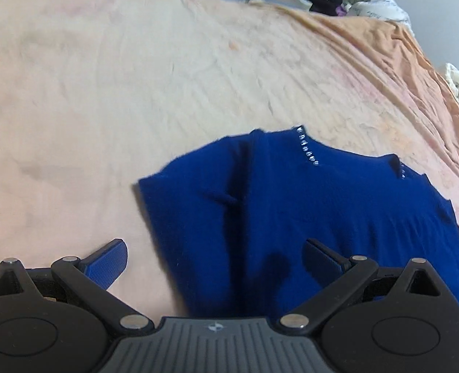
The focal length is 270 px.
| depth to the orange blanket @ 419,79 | 61.0 centimetres |
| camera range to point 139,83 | 21.8 centimetres |
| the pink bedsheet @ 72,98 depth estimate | 18.0 centimetres |
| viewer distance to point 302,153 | 25.0 centimetres |
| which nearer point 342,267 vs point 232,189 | Point 342,267 |
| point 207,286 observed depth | 14.2 centimetres |
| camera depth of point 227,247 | 15.9 centimetres |
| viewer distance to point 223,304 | 14.0 centimetres |
